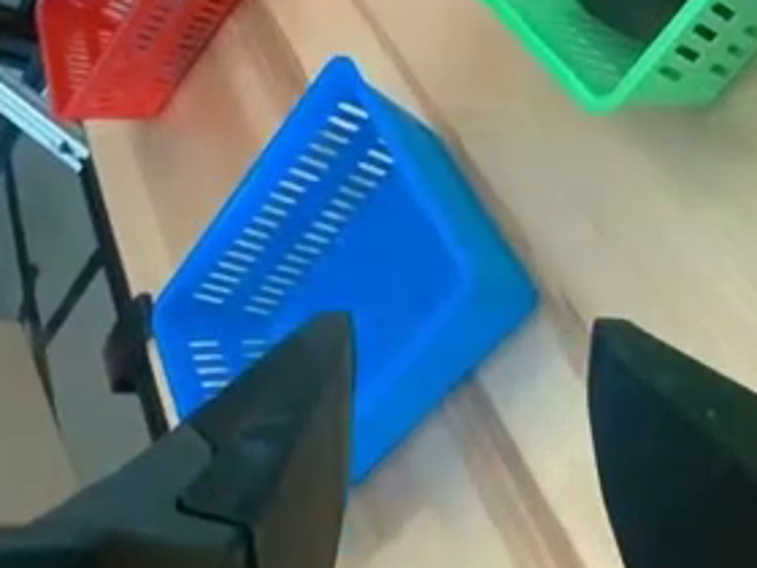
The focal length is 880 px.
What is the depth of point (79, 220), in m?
2.443
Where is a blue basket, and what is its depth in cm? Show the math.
Location: (352, 231)
Edge pixels: (226, 204), (448, 394)
Span in the image = √((448 − 226)² + (394 − 204)²) = 292 px
Real span ≈ 11.7 cm
Depth = focal length × real span / span in the image = 880 × 11.7 / 292 = 35.3 cm
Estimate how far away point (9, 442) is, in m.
2.183
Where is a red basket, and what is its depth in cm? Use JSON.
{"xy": [117, 68], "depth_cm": 48.1}
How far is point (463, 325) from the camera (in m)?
0.277
